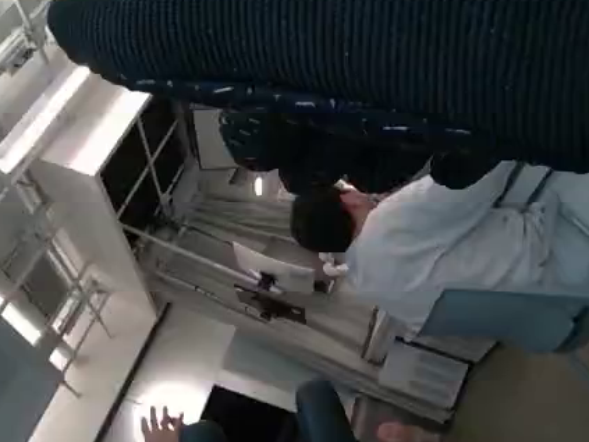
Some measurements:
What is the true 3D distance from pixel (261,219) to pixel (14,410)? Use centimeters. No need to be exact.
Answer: roughly 251 centimeters
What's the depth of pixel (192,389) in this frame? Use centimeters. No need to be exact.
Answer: roughly 448 centimeters
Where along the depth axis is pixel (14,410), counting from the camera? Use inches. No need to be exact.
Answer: roughly 131 inches
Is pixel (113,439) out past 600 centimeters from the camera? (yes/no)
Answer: no
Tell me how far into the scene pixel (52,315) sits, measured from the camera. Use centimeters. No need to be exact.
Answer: roughly 407 centimeters
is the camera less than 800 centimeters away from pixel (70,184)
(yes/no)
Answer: yes
